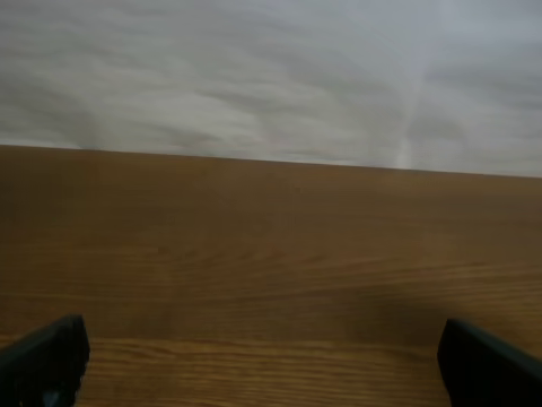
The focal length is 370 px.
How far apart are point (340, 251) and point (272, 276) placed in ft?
0.31

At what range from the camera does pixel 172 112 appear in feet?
2.00

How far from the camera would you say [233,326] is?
324mm

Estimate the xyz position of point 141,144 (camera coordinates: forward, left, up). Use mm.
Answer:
(636, 228, 104)

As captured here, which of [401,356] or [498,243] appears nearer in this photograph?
[401,356]

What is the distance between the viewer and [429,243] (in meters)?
0.47

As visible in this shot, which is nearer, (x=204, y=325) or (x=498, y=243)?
(x=204, y=325)

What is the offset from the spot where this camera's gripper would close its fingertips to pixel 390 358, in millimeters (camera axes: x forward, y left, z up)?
(212, -103, -94)

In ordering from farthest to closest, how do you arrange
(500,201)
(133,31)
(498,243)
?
(500,201) > (133,31) > (498,243)

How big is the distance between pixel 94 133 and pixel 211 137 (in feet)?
0.67

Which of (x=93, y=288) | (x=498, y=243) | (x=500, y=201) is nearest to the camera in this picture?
(x=93, y=288)

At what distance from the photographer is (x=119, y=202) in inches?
19.24

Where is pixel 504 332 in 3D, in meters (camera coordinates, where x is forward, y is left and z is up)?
(0.344, -0.217, -0.120)

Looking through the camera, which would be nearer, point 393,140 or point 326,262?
point 326,262

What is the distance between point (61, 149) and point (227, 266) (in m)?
0.42

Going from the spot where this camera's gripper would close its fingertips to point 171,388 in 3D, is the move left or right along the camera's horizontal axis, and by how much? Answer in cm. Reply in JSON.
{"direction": "left", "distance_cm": 7.2}

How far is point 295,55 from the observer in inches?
22.42

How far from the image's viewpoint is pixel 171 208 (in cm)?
48.5

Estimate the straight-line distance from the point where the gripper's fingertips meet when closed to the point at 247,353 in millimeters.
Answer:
224

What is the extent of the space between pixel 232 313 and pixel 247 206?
0.20 meters

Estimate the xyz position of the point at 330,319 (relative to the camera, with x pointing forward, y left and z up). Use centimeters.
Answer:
(34.0, -5.5, -10.7)

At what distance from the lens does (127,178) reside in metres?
0.55

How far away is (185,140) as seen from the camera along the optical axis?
63.5 cm

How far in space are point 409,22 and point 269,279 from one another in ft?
1.45

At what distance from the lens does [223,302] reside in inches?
13.66

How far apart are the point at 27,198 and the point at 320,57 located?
1.539ft

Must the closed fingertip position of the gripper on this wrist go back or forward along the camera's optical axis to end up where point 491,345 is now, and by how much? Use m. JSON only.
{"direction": "back", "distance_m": 0.017}
